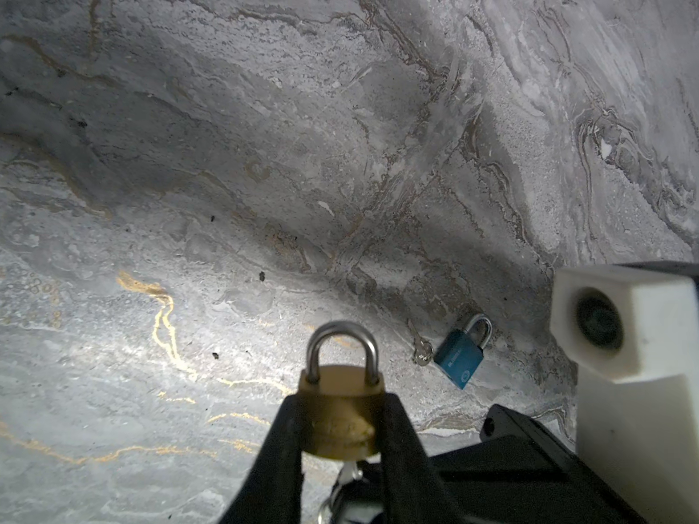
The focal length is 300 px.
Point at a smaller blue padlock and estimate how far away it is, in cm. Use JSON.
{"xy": [458, 356], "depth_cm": 25.2}
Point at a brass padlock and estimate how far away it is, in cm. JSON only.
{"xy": [340, 391], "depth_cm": 8.4}
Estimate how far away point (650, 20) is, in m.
0.341
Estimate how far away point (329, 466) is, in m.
0.064
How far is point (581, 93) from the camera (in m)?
0.305
